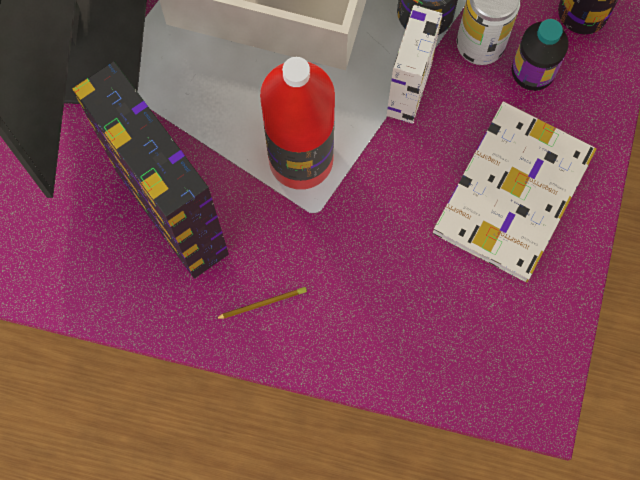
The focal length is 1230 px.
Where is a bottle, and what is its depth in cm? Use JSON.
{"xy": [540, 55], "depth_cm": 159.5}
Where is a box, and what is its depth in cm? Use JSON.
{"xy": [413, 63], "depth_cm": 151.8}
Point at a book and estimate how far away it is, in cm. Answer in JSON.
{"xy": [514, 191], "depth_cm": 163.4}
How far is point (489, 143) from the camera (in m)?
1.651
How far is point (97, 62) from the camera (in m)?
1.691
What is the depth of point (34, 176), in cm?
148.4
